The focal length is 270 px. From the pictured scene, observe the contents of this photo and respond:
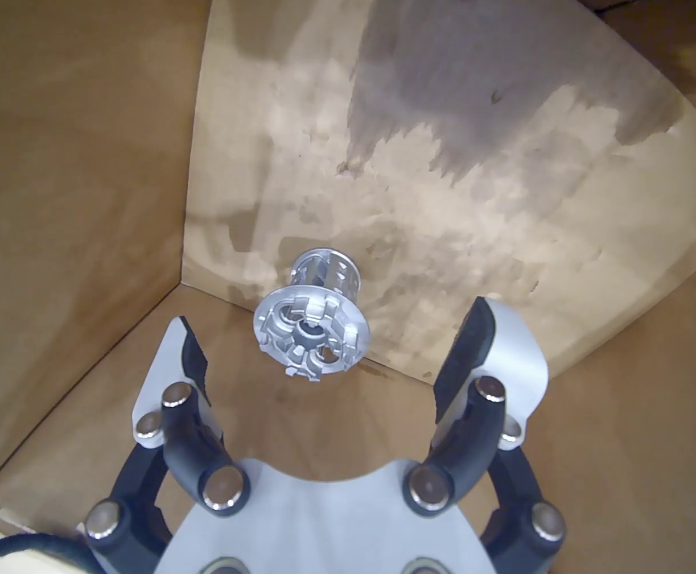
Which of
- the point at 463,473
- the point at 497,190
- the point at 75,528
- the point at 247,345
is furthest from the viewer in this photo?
the point at 247,345

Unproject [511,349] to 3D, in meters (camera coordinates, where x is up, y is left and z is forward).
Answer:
(-0.019, -0.049, 0.084)

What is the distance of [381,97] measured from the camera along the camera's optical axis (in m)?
0.118

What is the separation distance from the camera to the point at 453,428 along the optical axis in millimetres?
73

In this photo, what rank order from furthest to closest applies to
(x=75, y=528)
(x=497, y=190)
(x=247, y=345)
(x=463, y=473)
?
(x=247, y=345) > (x=497, y=190) > (x=75, y=528) > (x=463, y=473)

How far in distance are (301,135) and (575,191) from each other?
13.9cm

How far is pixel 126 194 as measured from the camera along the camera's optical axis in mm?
105

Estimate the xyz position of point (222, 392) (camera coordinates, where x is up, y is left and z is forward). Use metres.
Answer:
(-0.059, 0.070, 0.149)

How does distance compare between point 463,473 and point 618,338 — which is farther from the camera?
point 618,338

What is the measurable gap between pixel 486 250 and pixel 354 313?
88mm

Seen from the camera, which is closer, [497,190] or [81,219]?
[81,219]

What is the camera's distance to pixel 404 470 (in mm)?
61

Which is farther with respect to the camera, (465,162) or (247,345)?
(247,345)

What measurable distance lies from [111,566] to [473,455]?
0.084m

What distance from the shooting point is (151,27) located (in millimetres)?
82

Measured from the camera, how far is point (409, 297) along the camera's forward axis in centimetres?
17.9

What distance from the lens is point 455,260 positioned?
6.36 inches

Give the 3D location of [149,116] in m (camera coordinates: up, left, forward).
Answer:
(0.068, 0.079, 0.101)

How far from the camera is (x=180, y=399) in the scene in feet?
0.248

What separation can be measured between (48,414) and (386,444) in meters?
0.171

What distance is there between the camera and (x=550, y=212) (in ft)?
0.459

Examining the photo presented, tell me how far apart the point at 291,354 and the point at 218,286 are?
8.9cm

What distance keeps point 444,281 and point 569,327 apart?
0.095 meters
